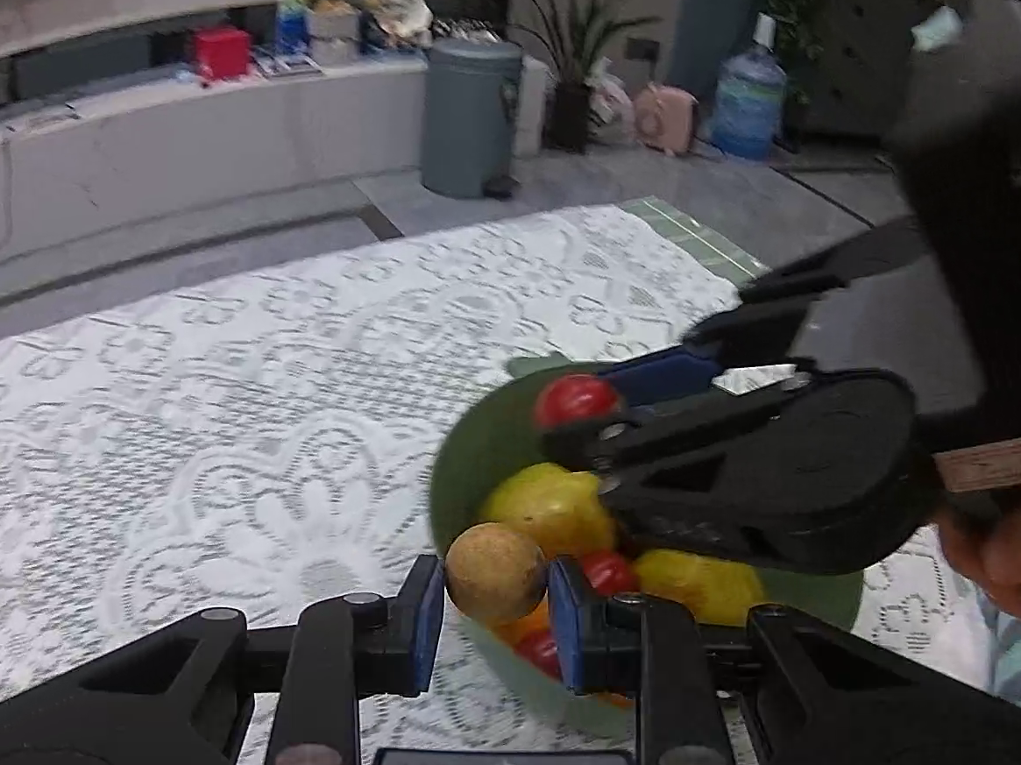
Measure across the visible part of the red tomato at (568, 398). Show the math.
True size ≈ 3.0 cm
Edges: (534, 407), (612, 388)
Apparent size = √((612 - 534)² + (407 - 388)²) = 80 px
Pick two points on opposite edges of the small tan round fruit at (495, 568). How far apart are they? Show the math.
True size ≈ 2.4 cm
Edges: (495, 523), (495, 623)
Apparent size = 623 - 523 = 100 px
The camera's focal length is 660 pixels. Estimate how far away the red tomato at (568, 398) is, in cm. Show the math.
Distance from the camera = focal length · true size / apparent size = 660 · 3.0 / 80 = 24.8 cm
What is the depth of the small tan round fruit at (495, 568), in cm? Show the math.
Distance from the camera = focal length · true size / apparent size = 660 · 2.4 / 100 = 15.8 cm
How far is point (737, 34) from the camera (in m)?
2.265
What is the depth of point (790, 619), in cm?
9.3
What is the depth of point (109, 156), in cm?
129.4
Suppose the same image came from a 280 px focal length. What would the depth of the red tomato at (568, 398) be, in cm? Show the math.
Distance from the camera = focal length · true size / apparent size = 280 · 3.0 / 80 = 10.5 cm
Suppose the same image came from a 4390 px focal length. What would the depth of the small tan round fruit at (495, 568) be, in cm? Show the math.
Distance from the camera = focal length · true size / apparent size = 4390 · 2.4 / 100 = 105.4 cm
